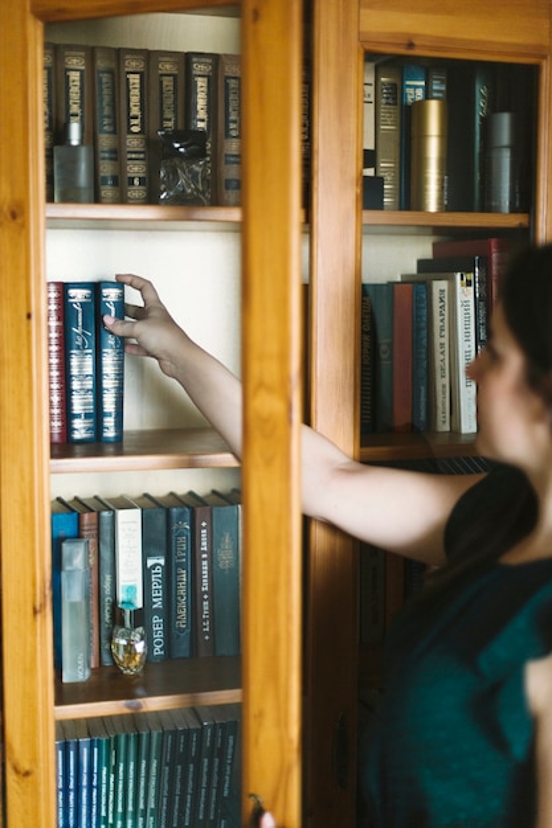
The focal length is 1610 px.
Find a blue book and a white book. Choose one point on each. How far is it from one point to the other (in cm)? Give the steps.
Blue book: at (178, 574), depth ≈ 202.5 cm
White book: at (460, 347), depth ≈ 206.7 cm
Gap in the image plane ≈ 46.1 cm
Depth gap = 206.7 − 202.5 = 4.2 cm
Total distance = √(gap in the image plane² + depth gap²) = √(46.1² + 4.2²) = 46.3 cm
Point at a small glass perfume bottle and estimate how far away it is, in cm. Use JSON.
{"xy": [74, 610], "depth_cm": 197.2}
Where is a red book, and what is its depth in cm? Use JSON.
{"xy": [56, 363], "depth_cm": 195.1}
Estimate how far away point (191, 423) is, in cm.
196.8
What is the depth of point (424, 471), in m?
2.05
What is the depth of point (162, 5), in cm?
187.0
